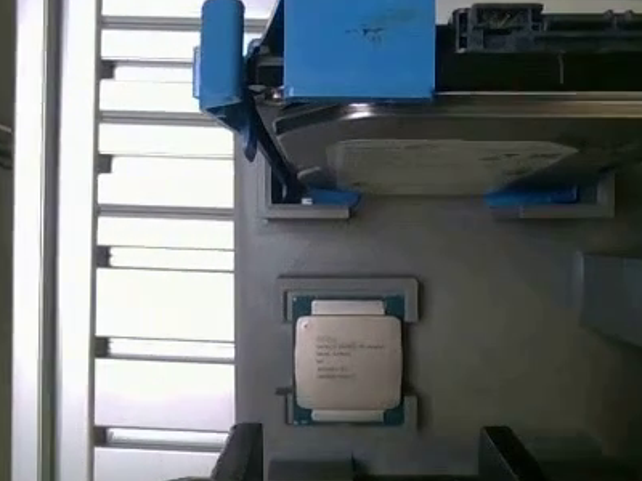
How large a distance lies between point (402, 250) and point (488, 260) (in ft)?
0.118

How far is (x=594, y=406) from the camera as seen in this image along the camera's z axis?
25.9 cm

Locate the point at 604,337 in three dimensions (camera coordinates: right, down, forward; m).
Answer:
(0.117, 0.040, 0.259)

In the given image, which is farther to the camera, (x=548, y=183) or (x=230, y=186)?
(x=230, y=186)

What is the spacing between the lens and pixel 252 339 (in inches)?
10.40

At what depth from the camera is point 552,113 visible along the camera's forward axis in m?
0.117

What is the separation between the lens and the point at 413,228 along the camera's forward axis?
0.261 m

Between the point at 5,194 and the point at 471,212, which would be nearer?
the point at 471,212

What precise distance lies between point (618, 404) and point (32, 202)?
0.858 feet

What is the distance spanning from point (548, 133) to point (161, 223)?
0.182 metres

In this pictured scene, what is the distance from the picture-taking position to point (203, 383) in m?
0.272

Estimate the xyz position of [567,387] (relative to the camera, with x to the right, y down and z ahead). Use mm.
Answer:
(102, 61, 260)

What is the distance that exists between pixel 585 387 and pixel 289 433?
4.90 inches

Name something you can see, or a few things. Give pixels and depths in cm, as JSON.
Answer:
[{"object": "upright silver hard drive", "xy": [512, 137], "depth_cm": 13.7}, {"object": "cpu", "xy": [347, 361], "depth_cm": 24.9}]

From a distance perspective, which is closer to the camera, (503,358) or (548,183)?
(548,183)

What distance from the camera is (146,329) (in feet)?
0.895

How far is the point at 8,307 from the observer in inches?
42.95

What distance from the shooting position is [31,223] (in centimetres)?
27.1
